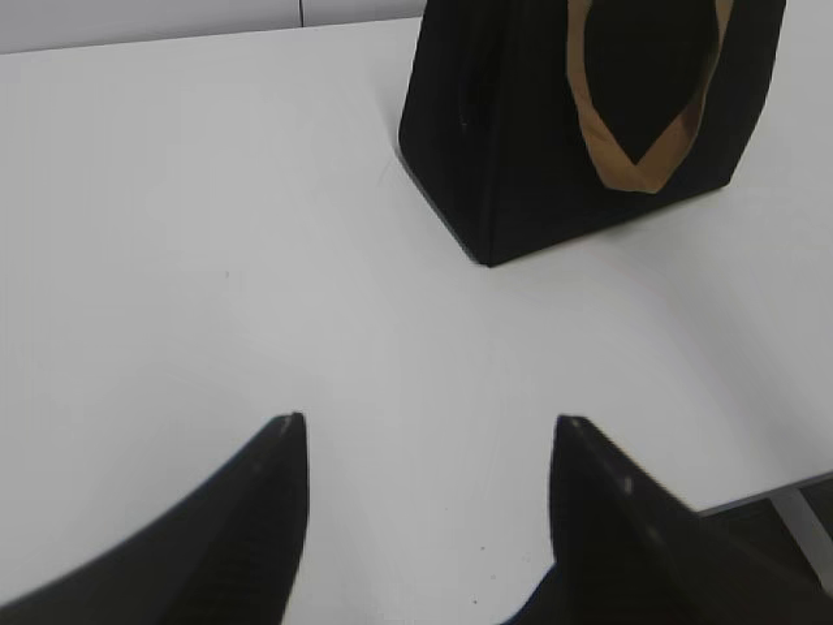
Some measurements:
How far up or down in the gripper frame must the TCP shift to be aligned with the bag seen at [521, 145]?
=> 1.5 cm up
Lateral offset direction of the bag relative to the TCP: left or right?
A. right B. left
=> A.
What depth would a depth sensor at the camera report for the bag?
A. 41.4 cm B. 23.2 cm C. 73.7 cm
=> A.
